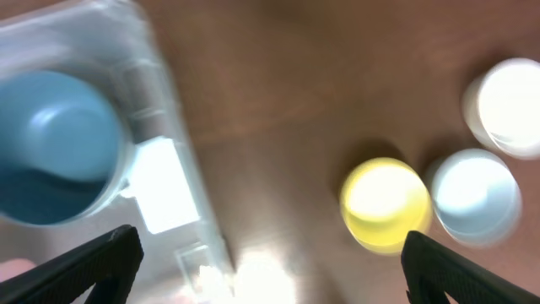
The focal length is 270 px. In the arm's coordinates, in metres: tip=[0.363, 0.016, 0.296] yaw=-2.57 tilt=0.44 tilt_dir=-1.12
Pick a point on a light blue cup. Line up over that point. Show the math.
Light blue cup: pixel (61, 127)
Going straight down, the gripper lands at: (257, 175)
Offset right in the picture ≈ -0.257 m
Offset up in the picture ≈ 0.066 m
Picture right, in the arm's axes = (cos(yaw), sin(yaw)) = (cos(-2.57), sin(-2.57)) = (-0.841, -0.541)
Picture up, in the arm's axes = (-sin(yaw), cos(yaw)) = (0.541, -0.841)
Move = offset right × picture right + offset up × picture up = -0.257 × (-0.841, -0.541) + 0.066 × (0.541, -0.841) = (0.252, 0.084) m
Goal = tip + move = (0.363, 0.016) + (0.252, 0.084) = (0.615, 0.100) m
Length of the move = √(0.252² + 0.084²) = 0.266 m
Lined up before moving (within 0.02 m)? 0.266 ≥ 0.02, so no
